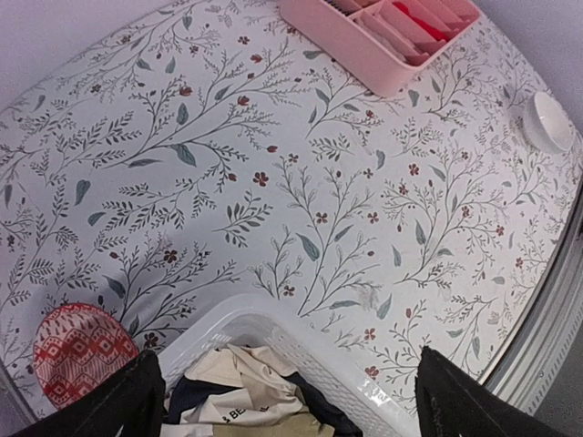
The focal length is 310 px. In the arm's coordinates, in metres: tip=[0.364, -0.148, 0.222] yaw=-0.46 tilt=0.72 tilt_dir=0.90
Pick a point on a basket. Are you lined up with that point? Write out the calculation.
Basket: at (251, 320)
Where the gripper would land, going straight down: (259, 328)
Offset right in the picture ≈ -0.005 m
Offset up in the picture ≈ 0.006 m
Picture right, in the arm's axes = (cos(yaw), sin(yaw)) = (cos(-0.46), sin(-0.46)) = (0.896, -0.444)
Picture up, in the arm's axes = (-sin(yaw), cos(yaw)) = (0.444, 0.896)
Move = offset right × picture right + offset up × picture up = -0.005 × (0.896, -0.444) + 0.006 × (0.444, 0.896) = (-0.002, 0.008) m
New position = tip + move = (0.364, -0.148) + (-0.002, 0.008) = (0.362, -0.140) m
Distance to move = √((-0.002)² + 0.008²) = 0.008 m
Lined up (within 0.02 m)? 0.008 < 0.02, so yes
